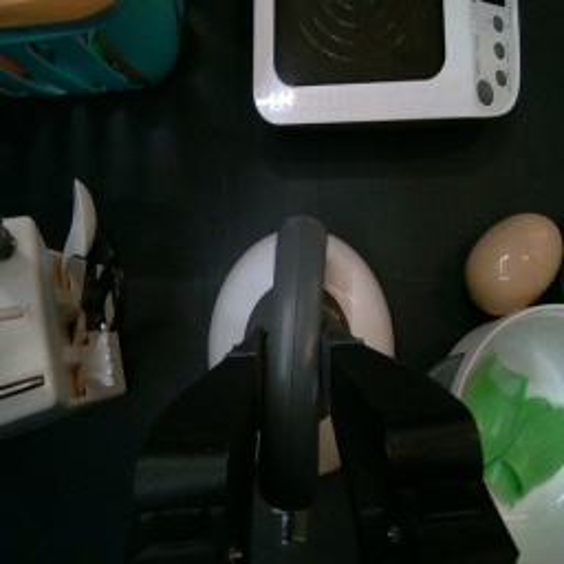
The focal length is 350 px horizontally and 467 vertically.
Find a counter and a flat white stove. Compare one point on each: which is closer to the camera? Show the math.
Counter: pixel (199, 166), depth ≈ 26.4 cm
Flat white stove: pixel (386, 60), depth ≈ 22.6 cm
Comparison: 22.6 < 26.4
Answer: flat white stove
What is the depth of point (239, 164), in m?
0.262
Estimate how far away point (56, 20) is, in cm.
15.4
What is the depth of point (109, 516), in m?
0.253
